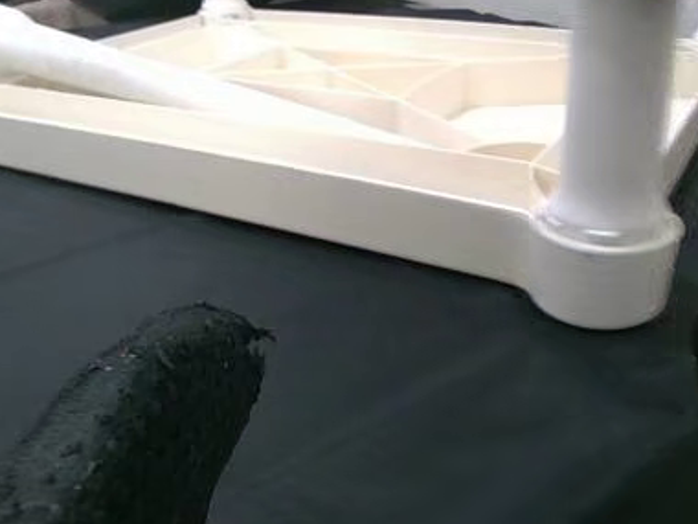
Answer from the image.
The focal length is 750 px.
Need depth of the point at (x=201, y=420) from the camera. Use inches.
3.3 in, roughly.

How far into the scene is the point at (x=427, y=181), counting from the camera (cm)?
I'd say 32.5 cm.

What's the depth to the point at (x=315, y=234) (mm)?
355 mm.

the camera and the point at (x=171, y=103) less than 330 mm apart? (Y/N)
N

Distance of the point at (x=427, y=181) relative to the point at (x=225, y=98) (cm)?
Just about 18.5 cm.

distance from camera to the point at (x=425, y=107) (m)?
The depth is 0.500 m.

